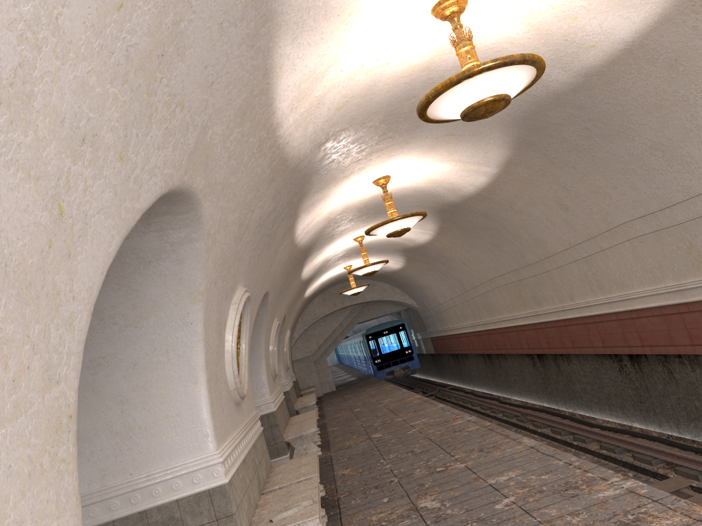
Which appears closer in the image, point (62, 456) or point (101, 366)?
point (62, 456)

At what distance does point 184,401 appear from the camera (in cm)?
479

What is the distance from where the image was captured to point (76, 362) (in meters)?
2.21

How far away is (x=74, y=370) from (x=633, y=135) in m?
6.33

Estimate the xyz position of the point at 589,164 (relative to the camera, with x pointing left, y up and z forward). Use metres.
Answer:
(-3.02, 1.25, 7.69)

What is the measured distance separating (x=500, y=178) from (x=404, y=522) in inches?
220

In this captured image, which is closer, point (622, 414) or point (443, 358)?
point (622, 414)

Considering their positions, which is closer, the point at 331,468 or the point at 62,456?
the point at 62,456

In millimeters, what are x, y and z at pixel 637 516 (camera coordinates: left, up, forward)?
(-1991, -1762, 4230)

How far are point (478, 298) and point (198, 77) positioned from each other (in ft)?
45.5

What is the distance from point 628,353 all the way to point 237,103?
26.2ft

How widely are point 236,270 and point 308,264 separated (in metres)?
7.40

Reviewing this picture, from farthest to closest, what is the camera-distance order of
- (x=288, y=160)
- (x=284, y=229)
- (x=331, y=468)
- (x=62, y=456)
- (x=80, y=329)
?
(x=331, y=468) → (x=284, y=229) → (x=288, y=160) → (x=80, y=329) → (x=62, y=456)

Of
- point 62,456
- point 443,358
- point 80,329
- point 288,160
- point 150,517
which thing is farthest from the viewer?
point 443,358

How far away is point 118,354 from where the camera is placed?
4673 millimetres

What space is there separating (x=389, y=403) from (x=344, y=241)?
4260mm

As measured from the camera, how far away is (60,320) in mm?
2078

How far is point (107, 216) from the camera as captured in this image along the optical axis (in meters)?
2.42

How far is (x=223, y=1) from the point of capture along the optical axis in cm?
273

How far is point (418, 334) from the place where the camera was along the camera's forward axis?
26714 millimetres

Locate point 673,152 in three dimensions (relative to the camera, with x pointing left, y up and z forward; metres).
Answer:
(-3.42, 1.18, 6.45)

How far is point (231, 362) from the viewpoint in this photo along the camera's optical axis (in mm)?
5937

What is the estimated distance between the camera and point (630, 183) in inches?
293
